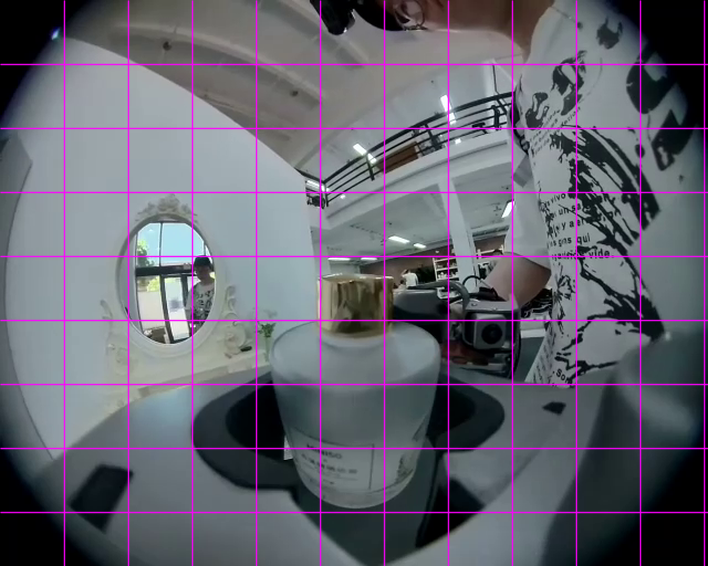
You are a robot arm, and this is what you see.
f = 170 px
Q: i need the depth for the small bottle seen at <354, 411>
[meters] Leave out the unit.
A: 0.07
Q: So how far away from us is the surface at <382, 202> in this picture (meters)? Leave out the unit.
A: 2.70
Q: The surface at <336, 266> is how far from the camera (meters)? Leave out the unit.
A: 4.84
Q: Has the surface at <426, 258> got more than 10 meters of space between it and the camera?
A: no
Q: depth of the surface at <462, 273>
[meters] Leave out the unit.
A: 2.00
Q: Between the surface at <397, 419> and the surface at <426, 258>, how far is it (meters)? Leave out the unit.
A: 6.04
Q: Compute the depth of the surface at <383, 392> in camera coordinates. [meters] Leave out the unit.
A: 0.07
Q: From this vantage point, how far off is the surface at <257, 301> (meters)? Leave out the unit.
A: 0.80
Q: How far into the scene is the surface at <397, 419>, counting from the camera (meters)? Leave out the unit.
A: 0.07
